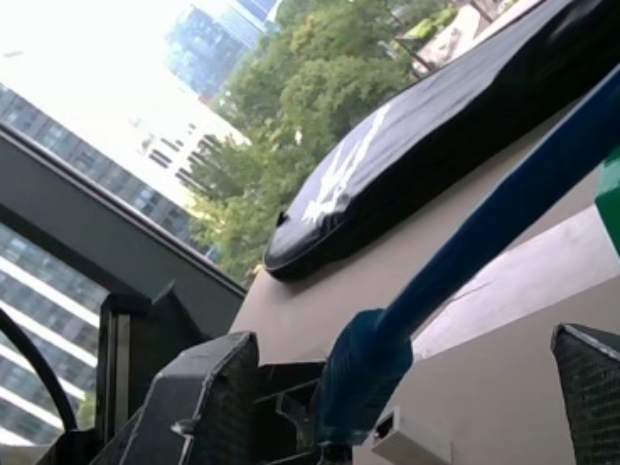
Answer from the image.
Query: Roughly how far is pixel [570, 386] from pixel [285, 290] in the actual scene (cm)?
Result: 61.3 centimetres
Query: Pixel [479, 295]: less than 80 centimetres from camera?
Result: Yes
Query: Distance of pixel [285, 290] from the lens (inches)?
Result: 27.8 inches
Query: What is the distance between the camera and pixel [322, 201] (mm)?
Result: 689 millimetres
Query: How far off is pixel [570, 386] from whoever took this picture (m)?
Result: 0.097 metres
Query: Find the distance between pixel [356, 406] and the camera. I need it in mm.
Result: 111 millimetres
